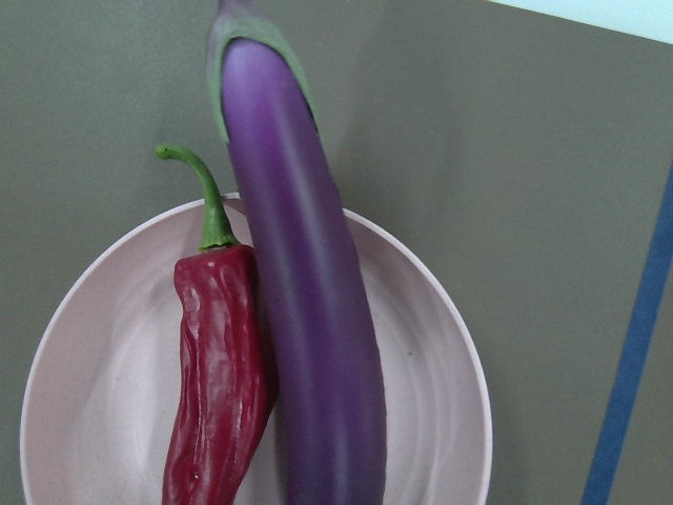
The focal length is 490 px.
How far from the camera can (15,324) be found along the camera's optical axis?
251 millimetres

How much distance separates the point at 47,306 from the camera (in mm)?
251

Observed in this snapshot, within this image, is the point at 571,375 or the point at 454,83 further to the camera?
the point at 454,83

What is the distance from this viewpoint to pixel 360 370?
0.557 ft

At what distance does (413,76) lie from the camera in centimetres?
24.7

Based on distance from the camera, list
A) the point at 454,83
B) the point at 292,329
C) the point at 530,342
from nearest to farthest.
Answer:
the point at 292,329 < the point at 530,342 < the point at 454,83

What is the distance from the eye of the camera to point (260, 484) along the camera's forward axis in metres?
0.221

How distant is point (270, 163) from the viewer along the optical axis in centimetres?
16.0

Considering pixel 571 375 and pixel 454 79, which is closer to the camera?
pixel 571 375

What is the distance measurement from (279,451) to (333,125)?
0.160 meters

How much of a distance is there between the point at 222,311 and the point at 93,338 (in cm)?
7.8

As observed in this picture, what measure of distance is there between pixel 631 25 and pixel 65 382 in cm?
32.1

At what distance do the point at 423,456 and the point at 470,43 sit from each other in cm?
20.0

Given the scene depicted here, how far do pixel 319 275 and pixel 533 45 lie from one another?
0.561 feet

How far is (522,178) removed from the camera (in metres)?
0.233

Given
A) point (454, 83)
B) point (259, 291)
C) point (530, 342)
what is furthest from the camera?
point (454, 83)

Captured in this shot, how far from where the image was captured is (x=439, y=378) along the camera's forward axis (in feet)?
0.703

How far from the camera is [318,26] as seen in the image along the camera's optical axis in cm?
25.8

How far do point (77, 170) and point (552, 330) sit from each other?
25.3 centimetres

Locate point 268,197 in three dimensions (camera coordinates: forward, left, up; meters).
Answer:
(0.162, 0.023, 0.019)

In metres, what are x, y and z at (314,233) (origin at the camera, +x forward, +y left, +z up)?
(0.163, 0.007, 0.007)

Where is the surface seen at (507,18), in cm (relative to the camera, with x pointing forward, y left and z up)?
(24.6, -8.6, 11.9)

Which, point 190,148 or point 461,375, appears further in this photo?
point 190,148
